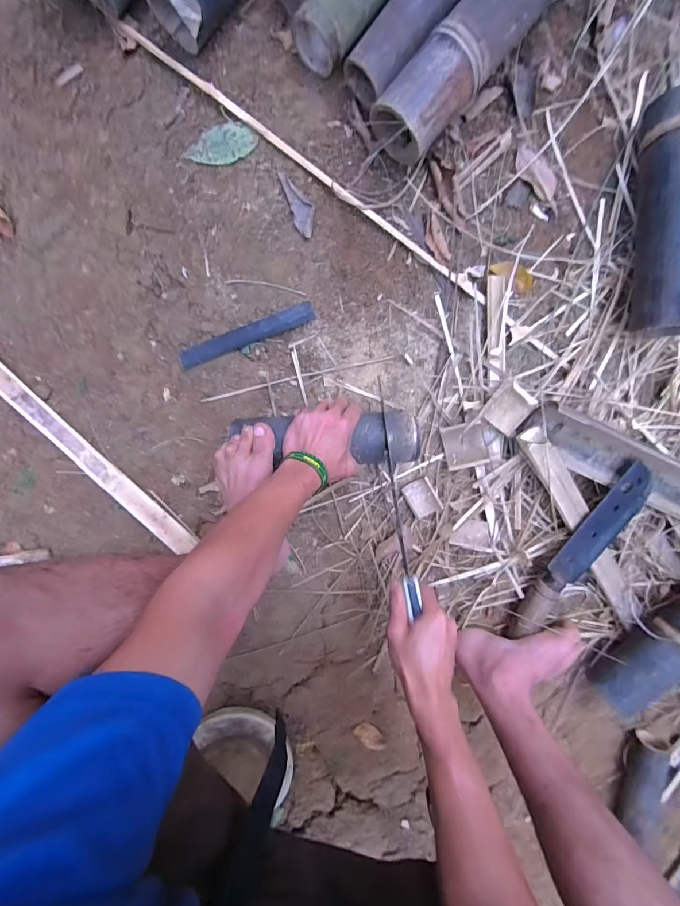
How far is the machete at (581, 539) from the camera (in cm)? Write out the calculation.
Edge pixels: (648, 469), (509, 635)
Actual size ≈ 34.5 cm
Size in pixels = √((648 - 509)² + (635 - 469)²) = 217 px
Focal length ≈ 400 px
Distance from the camera = focal length · actual size / size in pixels = 400 · 34.5 / 217 = 63.6 cm
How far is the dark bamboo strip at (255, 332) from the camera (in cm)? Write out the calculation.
Edge pixels: (180, 362), (314, 310)
Actual size ≈ 21.4 cm
Size in pixels = √((314 - 180)² + (362 - 310)²) = 144 px
Distance from the camera = focal length · actual size / size in pixels = 400 · 21.4 / 144 = 59.4 cm
